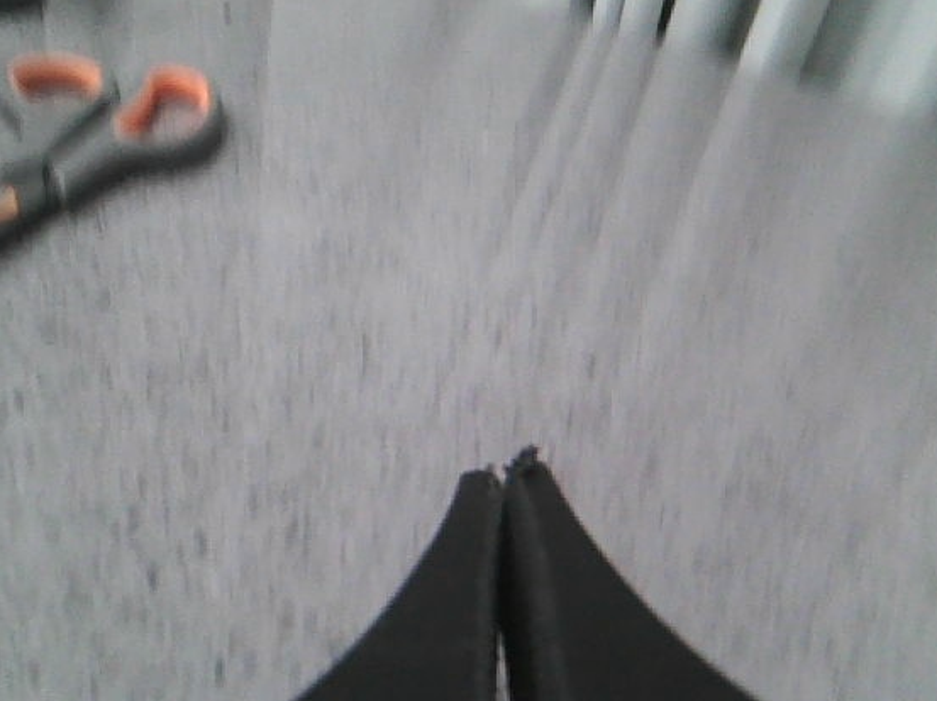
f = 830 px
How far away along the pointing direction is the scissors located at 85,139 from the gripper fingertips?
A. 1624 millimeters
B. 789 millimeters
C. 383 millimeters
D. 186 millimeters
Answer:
D.
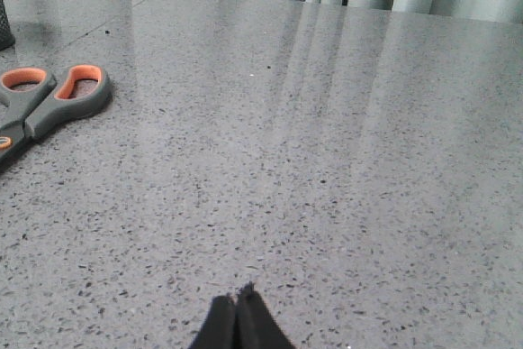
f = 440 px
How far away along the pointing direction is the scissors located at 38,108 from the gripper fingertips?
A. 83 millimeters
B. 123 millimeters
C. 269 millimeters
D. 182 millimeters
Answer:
D.
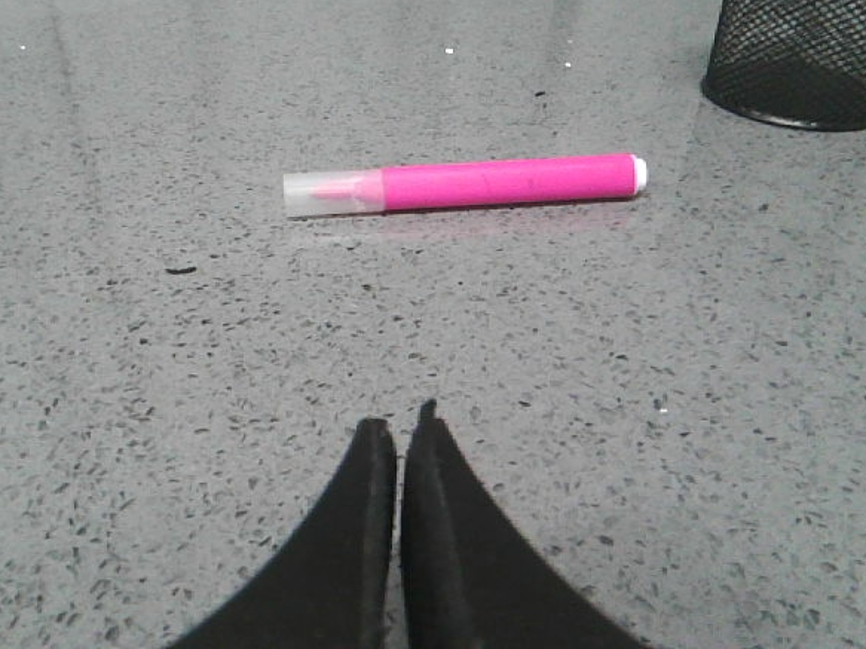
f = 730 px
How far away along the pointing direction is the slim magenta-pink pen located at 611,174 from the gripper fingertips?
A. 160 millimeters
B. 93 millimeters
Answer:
A.
